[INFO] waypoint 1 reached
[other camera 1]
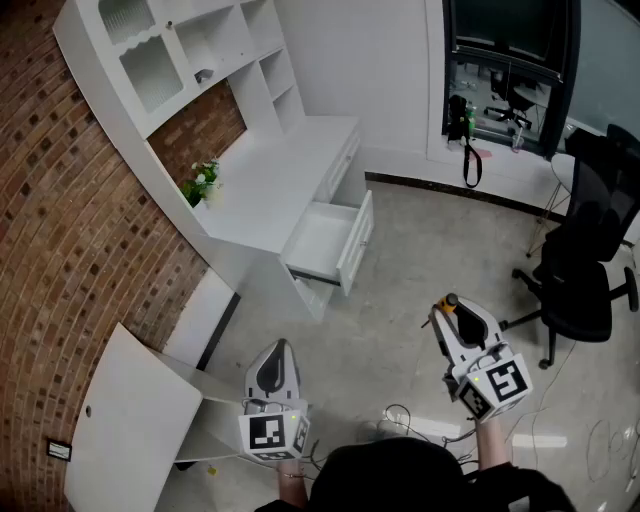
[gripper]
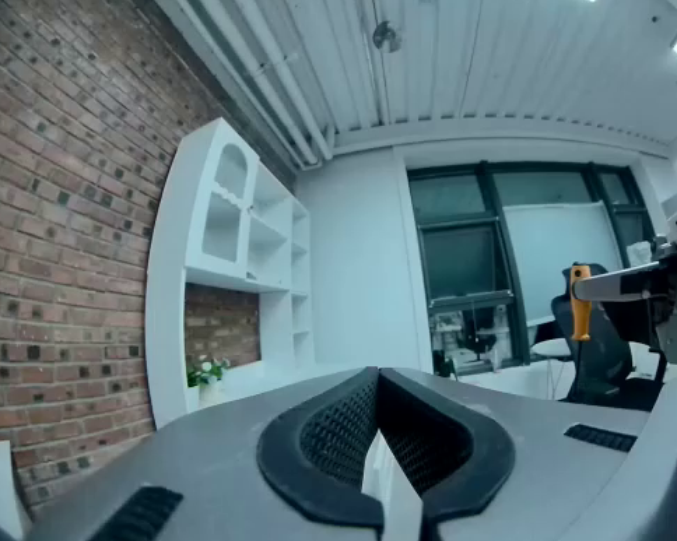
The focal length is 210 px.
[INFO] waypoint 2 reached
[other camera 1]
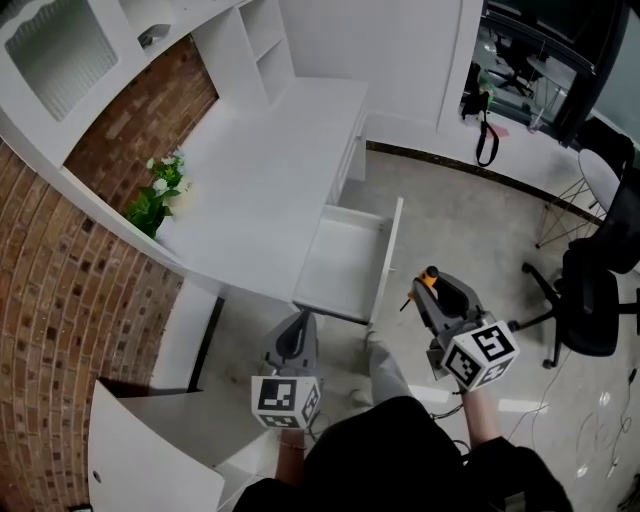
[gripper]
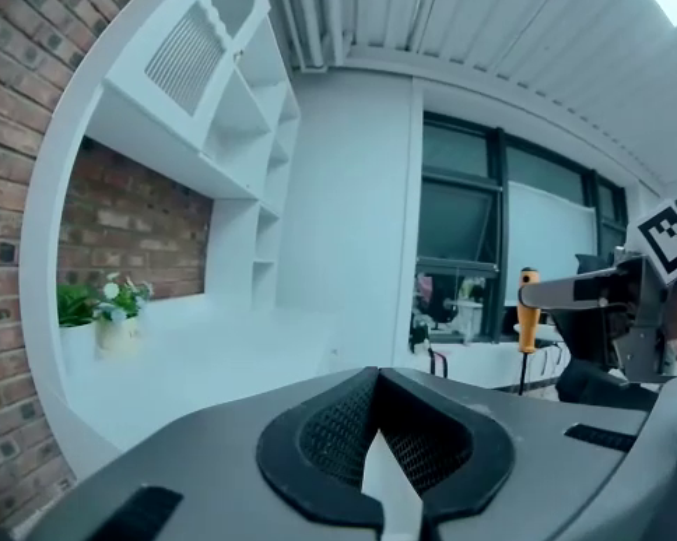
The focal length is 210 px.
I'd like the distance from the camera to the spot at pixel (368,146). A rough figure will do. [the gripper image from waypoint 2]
1.4m

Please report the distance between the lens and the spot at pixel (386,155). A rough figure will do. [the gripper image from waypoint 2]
1.4m

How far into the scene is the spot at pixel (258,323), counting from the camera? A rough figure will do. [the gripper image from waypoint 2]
0.8m

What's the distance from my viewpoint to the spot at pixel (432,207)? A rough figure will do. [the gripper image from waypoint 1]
2.0m

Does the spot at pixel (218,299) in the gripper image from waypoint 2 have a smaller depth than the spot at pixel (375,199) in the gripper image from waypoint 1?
yes

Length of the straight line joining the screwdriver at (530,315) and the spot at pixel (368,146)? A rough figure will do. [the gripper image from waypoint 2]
1.5m

